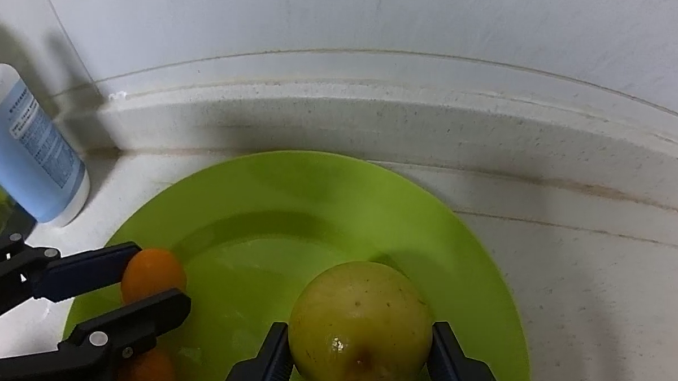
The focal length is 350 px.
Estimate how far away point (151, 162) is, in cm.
21.7
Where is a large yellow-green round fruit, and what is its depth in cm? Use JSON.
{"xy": [359, 325], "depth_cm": 9.4}
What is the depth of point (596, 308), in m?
0.141
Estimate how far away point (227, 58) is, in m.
0.166
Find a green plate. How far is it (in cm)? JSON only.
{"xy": [252, 226], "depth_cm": 16.8}
